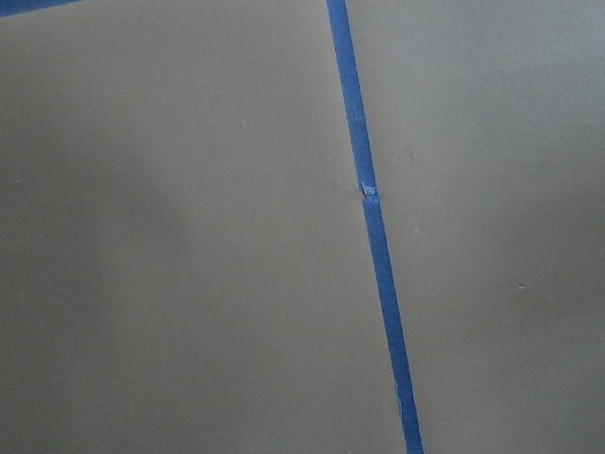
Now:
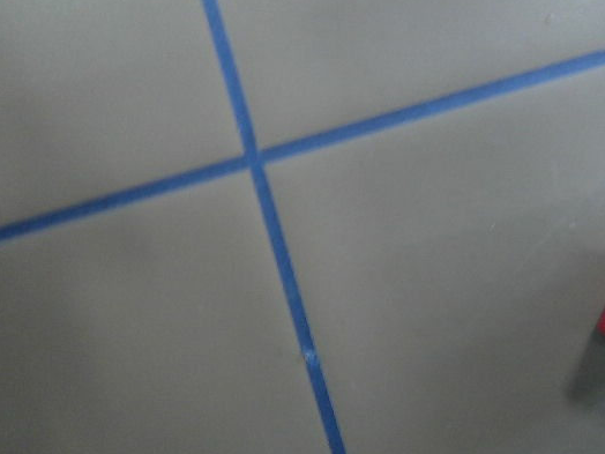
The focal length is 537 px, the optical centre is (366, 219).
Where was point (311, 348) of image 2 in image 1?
[371, 183]
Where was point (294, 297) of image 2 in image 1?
[358, 120]
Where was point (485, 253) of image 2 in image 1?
[592, 89]
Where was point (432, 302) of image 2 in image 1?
[521, 142]
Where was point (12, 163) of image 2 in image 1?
out of view
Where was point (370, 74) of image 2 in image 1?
out of view
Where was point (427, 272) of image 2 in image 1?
[520, 105]
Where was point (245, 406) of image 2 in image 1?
[287, 243]
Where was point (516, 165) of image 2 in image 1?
out of view
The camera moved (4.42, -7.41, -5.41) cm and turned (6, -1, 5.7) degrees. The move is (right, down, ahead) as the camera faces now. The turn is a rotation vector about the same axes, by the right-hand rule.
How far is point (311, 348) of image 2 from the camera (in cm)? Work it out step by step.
Same point in image 1: (371, 183)
Lens distortion: small
Corrected for the turn = (371, 183) rotated by (-6, 1, -5.7) degrees = (380, 238)
Shift in y = 238 − 348 = -110 px
Pixels from centre = 238 − 219 = 19 px
Depth = (focal length × move down − pixels from centre × move ahead) / shift = (537 × (-7.41) − 19 × (-5.41)) / (-110) = (-3979.17 − (-102.79)) / (-110) = -3876.38 / (-110) = 35.2 cm
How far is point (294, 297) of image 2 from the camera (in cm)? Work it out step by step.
Same point in image 1: (358, 120)
Lens distortion: small
Corrected for the turn = (358, 120) rotated by (-6, 1, -5.7) degrees = (361, 178)
Shift in y = 178 − 297 = -119 px
Pixels from centre = 178 − 219 = -41 px
Depth = (focal length × move down − pixels from centre × move ahead) / shift = (537 × (-7.41) − (-41) × (-5.41)) / (-119) = (-3979.17 − 221.81) / (-119) = -4200.98 / (-119) = 35.3 cm
